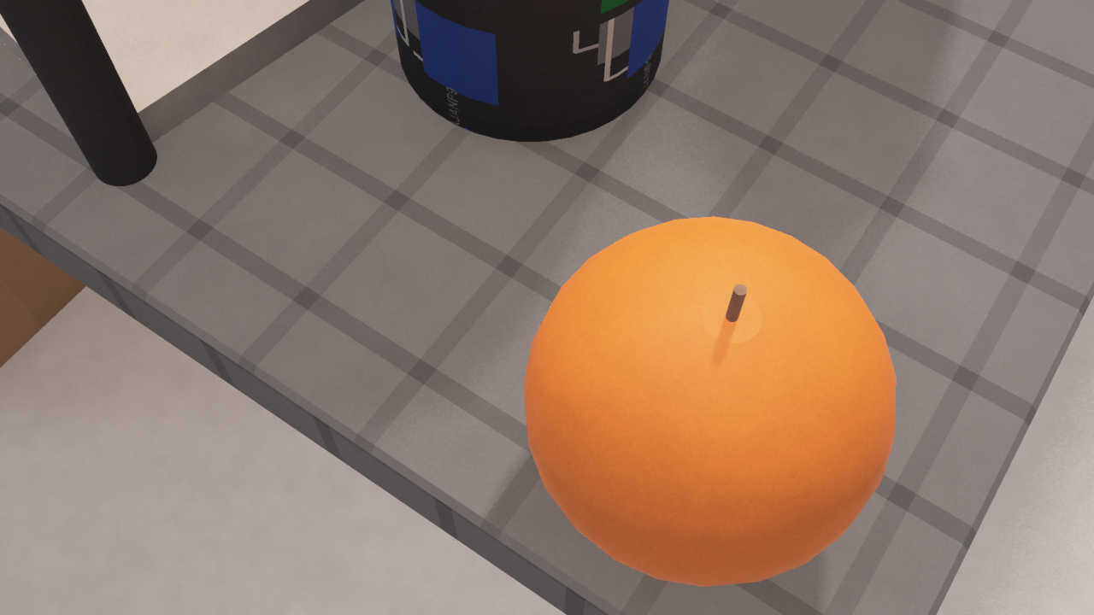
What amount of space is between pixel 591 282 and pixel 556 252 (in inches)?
3.19

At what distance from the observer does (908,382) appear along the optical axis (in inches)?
11.22

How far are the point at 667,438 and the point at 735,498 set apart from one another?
17 mm

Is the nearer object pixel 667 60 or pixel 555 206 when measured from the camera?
pixel 555 206

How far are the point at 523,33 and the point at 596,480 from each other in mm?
126

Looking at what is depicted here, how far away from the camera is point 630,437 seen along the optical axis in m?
0.206

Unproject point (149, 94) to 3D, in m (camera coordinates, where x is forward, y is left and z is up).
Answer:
(0.315, 0.117, 0.063)

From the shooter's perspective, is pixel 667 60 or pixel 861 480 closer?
pixel 861 480

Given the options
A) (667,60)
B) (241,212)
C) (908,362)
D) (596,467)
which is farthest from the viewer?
(667,60)

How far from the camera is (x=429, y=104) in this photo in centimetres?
32.2

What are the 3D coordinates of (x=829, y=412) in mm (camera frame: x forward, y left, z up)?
(205, -54, -20)

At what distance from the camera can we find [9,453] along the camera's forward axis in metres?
1.250

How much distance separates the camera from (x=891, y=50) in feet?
1.130

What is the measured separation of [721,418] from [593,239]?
0.115m

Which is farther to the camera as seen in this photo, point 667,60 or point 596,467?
point 667,60

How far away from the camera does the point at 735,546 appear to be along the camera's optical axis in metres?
0.209

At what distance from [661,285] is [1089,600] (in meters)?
1.164

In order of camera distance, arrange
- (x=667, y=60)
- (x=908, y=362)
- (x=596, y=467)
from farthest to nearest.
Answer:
1. (x=667, y=60)
2. (x=908, y=362)
3. (x=596, y=467)

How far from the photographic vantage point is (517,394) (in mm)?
283

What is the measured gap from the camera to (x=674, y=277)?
0.214m

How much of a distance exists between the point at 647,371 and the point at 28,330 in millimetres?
1289

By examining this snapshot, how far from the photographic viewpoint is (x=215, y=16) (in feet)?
1.086

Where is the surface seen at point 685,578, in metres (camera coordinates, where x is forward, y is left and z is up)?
(0.223, -0.029, -0.057)
